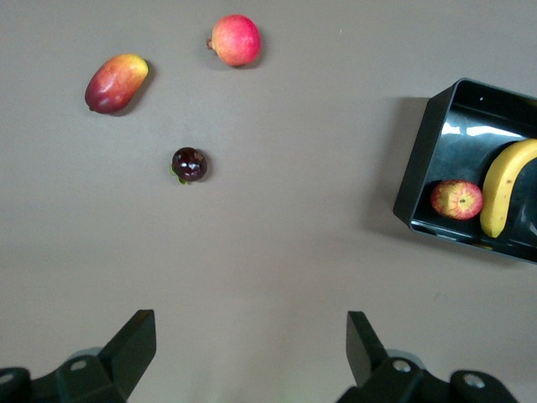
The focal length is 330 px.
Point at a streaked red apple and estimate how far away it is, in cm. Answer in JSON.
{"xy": [456, 197], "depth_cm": 53.9}
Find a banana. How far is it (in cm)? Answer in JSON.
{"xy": [504, 170], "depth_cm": 55.6}
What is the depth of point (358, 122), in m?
0.59
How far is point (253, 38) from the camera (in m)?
0.51
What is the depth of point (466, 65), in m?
0.57
